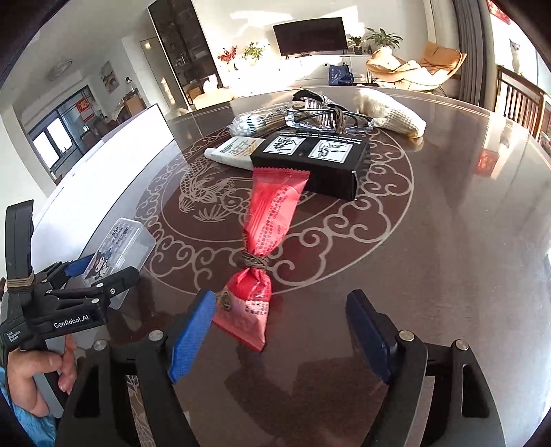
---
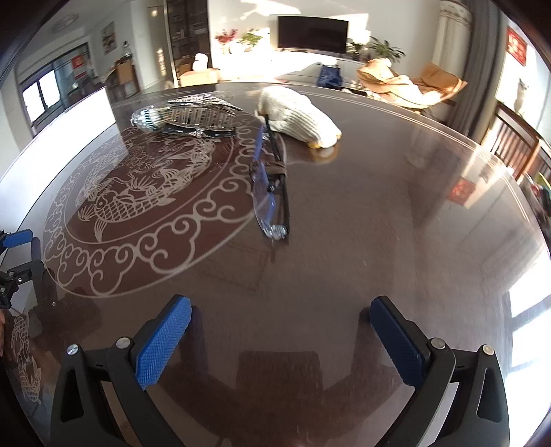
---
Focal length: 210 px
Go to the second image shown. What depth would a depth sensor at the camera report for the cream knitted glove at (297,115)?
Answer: 19.6 centimeters
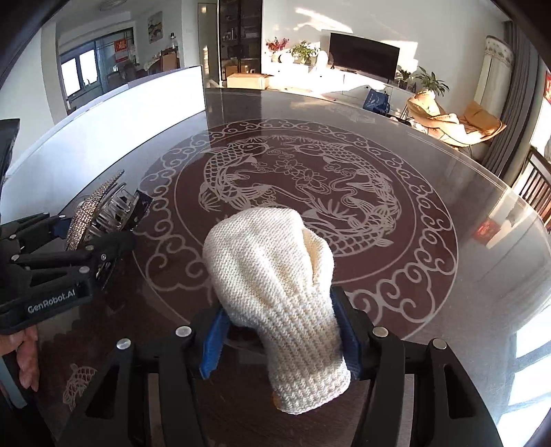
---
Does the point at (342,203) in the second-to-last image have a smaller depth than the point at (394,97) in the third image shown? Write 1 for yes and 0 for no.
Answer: 1
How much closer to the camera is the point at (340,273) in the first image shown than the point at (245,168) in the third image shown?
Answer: 8.4 centimeters
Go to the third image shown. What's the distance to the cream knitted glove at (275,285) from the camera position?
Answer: 8.6 centimeters
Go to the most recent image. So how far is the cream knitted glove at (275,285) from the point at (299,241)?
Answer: 2.4 centimeters
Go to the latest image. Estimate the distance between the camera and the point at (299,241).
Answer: 9.8 centimeters
